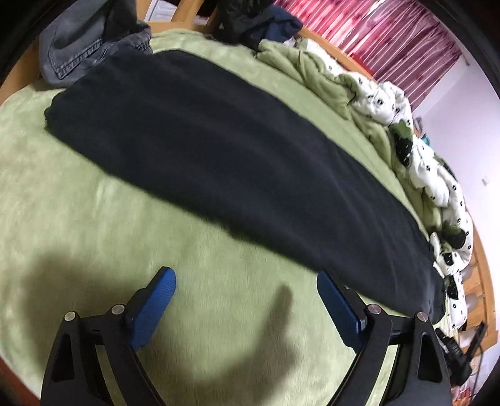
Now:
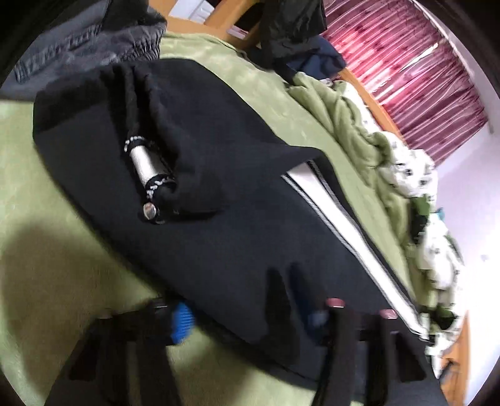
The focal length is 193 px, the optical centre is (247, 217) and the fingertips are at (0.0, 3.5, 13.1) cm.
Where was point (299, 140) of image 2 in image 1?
[272, 89]
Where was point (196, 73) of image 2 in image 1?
[186, 59]
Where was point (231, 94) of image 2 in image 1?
[213, 67]
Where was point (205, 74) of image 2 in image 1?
[191, 56]
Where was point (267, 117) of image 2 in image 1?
[244, 77]
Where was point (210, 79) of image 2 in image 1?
[196, 61]
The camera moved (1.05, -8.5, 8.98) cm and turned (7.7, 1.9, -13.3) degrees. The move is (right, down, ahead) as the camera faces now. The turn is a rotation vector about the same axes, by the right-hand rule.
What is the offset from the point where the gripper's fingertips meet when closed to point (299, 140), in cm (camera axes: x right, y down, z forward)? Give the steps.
Match in image 1: (272, 89)
Lens distortion: too large to triangulate
Depth by eye ≈ 30.1 cm
Right of the camera ≈ 8.8 cm
Down from the camera ≈ -13.1 cm
Offset = (right, down, depth) - fingertips = (8.8, -13.1, 30.1) - (0.0, 3.5, 13.1) = (8.8, -16.6, 17.0) cm
If I closed now, would that point be between the fingertips? no
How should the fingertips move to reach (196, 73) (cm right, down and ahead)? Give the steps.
Match in image 1: (186, 59)
Lens distortion: too large to triangulate
Depth by eye ≈ 15.8 cm
Right of the camera ≈ -5.4 cm
Down from the camera ≈ -15.4 cm
Offset = (right, down, depth) - fingertips = (-5.4, -15.4, 15.8) - (0.0, 3.5, 13.1) = (-5.4, -18.9, 2.7) cm
If I closed now, would that point be between the fingertips? no
